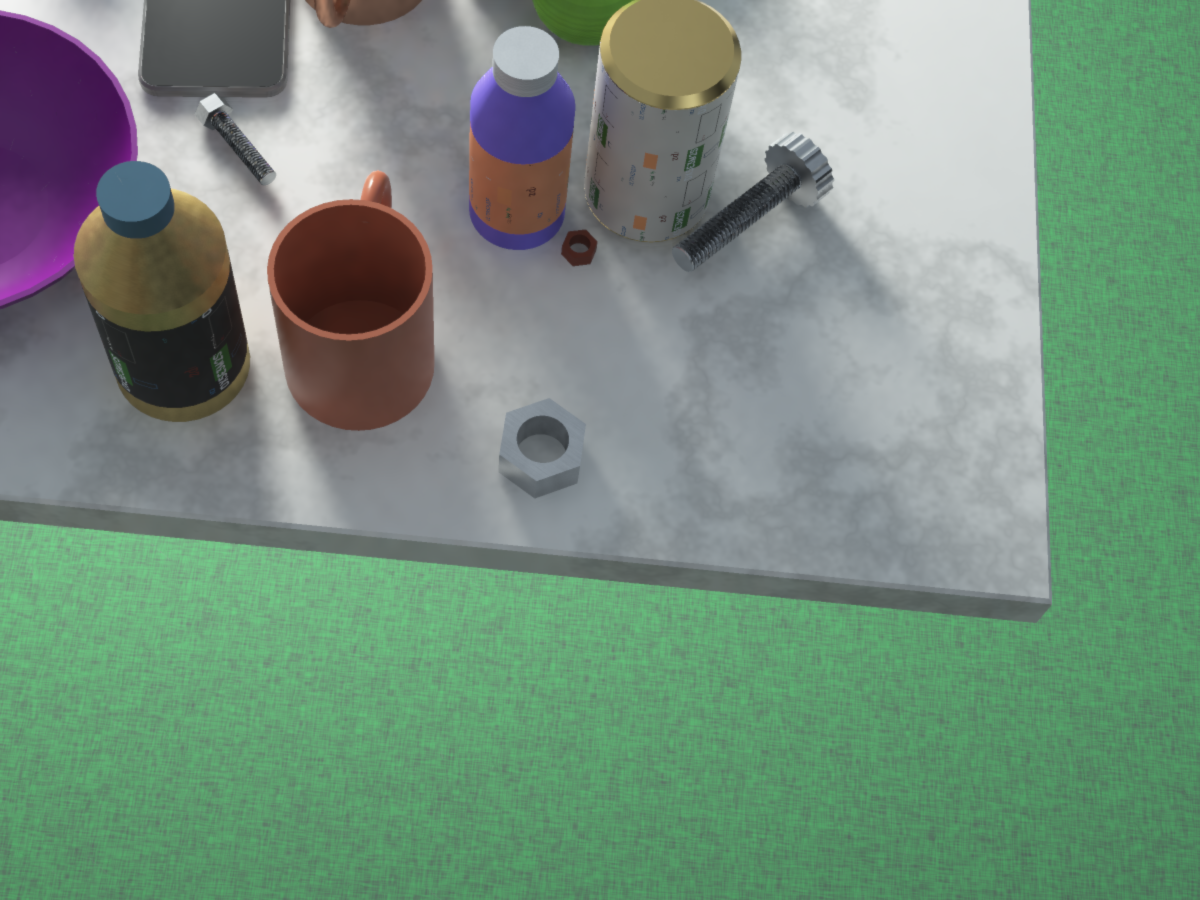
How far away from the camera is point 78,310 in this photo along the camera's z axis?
2.897 ft

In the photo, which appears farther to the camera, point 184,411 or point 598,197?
point 598,197

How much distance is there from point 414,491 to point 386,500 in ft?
0.046

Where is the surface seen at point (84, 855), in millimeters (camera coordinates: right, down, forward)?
(-464, 365, 1613)

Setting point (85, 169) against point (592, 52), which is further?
point (592, 52)

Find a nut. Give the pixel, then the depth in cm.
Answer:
(545,424), 86.3 cm

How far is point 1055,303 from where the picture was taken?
6.369ft

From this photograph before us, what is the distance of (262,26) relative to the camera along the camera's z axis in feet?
3.135

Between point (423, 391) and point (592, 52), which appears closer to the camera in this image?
point (423, 391)

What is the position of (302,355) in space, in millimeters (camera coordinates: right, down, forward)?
(-135, -43, 811)

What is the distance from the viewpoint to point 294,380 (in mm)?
847

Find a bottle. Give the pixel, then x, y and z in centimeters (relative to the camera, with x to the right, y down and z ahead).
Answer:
(520,142), at (-3.7, -14.3, 83.4)

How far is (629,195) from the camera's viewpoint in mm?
886

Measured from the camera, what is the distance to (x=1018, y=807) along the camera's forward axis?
169.5 centimetres

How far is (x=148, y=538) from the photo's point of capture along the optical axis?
5.735ft

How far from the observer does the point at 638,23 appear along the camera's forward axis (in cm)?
83.2

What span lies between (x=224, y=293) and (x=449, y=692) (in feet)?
3.138

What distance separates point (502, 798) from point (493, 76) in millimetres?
974

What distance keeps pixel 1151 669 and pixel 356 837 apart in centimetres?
78.9
